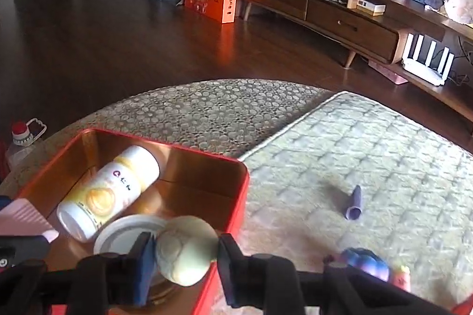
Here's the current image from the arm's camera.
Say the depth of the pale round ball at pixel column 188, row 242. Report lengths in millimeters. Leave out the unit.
132
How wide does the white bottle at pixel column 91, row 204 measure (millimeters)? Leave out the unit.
41
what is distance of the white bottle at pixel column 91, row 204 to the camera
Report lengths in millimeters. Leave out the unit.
298
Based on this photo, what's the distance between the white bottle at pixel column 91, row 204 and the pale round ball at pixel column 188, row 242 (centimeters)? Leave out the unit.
18.7
